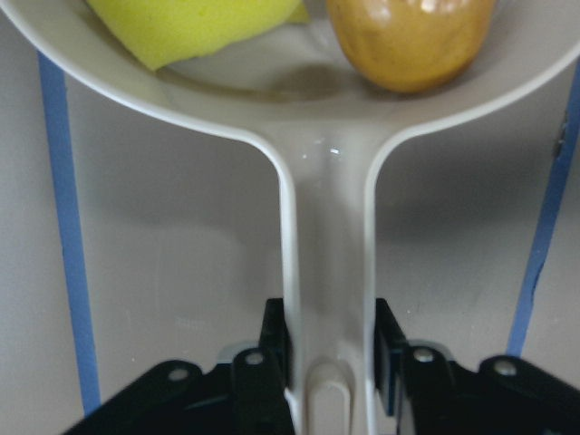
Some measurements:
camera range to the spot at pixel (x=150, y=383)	10.0 centimetres
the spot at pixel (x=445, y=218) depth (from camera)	21.6 centimetres
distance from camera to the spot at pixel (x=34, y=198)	19.7 centimetres
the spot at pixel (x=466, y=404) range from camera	8.1 centimetres
